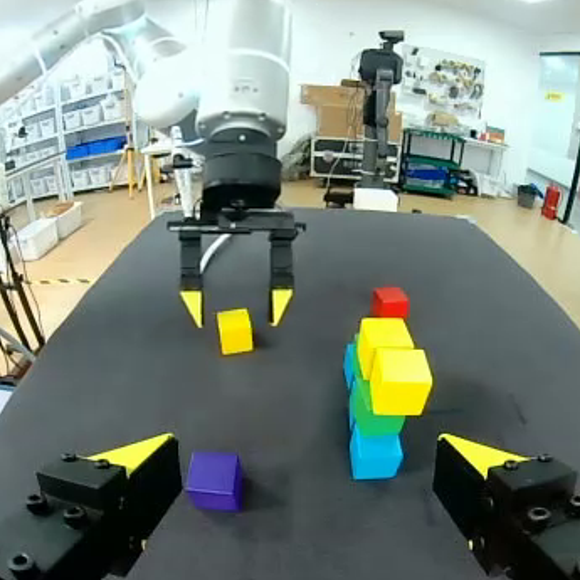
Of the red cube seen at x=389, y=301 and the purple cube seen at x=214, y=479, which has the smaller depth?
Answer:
purple cube
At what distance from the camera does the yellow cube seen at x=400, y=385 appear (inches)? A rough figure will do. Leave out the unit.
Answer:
8
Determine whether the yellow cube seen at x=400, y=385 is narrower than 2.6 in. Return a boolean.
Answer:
true
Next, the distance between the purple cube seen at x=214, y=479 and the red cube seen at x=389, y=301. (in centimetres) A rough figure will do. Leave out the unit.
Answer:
26
